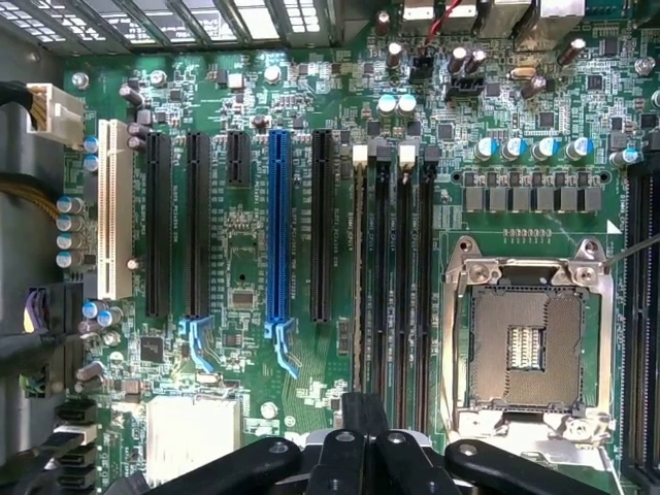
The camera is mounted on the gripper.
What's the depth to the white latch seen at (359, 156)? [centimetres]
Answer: Approximately 17.7 cm
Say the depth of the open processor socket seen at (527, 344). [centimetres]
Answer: Approximately 18.9 cm
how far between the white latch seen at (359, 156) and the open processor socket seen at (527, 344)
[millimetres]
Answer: Approximately 117 mm
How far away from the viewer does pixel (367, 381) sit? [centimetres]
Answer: Approximately 19.4 cm
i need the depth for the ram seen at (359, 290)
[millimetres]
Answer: Approximately 192 mm
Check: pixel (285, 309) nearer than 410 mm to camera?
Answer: Yes
